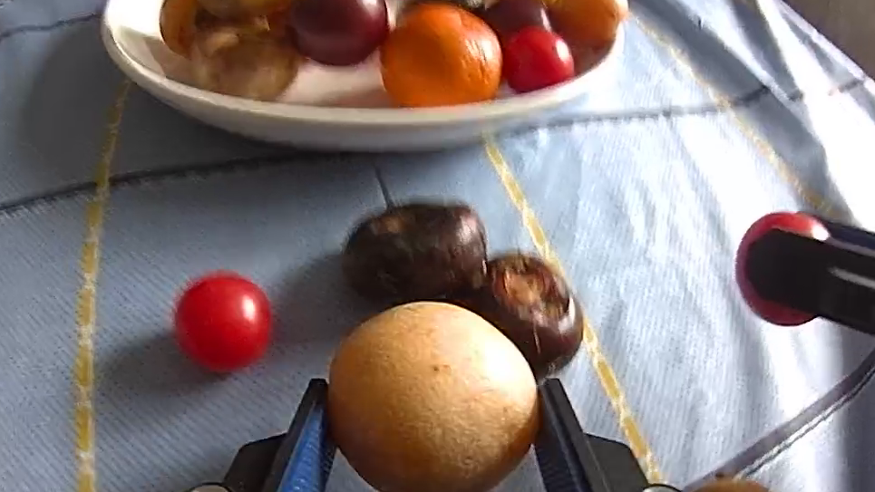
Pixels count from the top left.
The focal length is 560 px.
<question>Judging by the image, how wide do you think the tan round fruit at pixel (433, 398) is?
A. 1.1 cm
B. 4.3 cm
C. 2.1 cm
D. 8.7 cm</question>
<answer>B. 4.3 cm</answer>
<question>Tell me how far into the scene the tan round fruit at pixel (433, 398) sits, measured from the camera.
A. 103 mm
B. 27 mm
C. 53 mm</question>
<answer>A. 103 mm</answer>
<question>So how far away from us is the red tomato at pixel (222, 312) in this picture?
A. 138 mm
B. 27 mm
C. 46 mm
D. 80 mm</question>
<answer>A. 138 mm</answer>
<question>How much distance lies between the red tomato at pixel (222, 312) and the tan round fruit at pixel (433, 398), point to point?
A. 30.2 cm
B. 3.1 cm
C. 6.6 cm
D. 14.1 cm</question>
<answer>C. 6.6 cm</answer>
